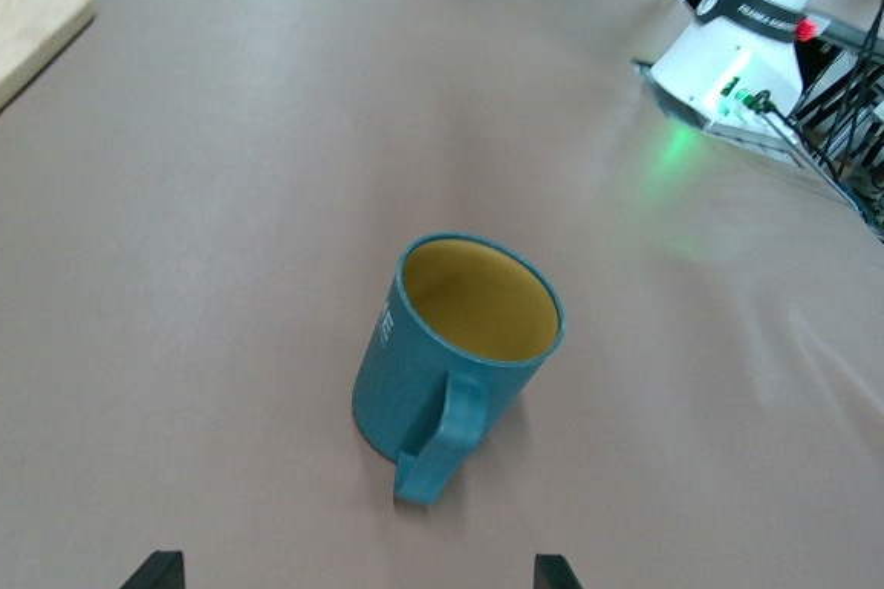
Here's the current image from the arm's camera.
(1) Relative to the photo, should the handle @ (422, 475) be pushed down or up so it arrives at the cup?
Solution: up
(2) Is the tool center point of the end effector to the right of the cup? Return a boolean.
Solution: False
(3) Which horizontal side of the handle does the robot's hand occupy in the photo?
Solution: left
